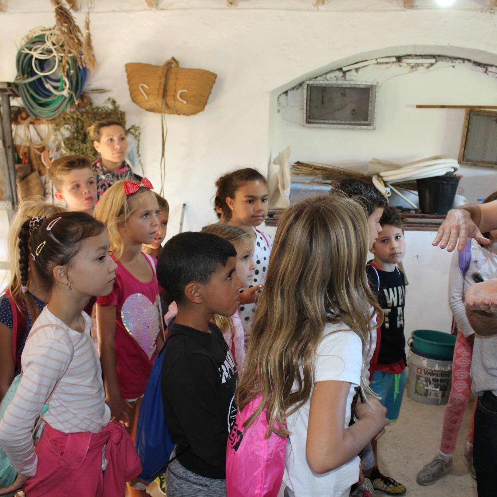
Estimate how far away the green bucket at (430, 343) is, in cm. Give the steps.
Edges: (411, 338), (454, 346)
Real size ≈ 29.7 cm
Apparent size = √((454 − 411)² + (346 − 338)²) = 44 px
Focal length ≈ 500 px
Depth = focal length × real size / apparent size = 500 × 29.7 / 44 = 337.5 cm
